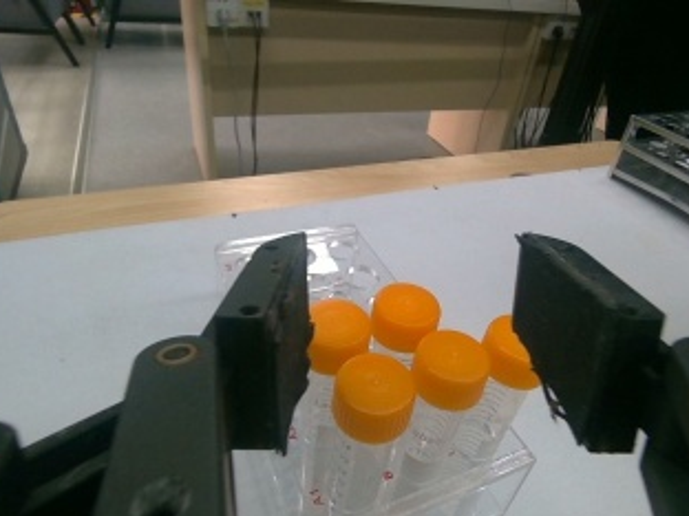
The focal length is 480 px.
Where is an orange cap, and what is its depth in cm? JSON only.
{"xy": [376, 391], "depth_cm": 12.0}
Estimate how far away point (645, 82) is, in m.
1.29
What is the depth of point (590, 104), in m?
1.49
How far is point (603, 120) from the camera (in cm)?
155.0
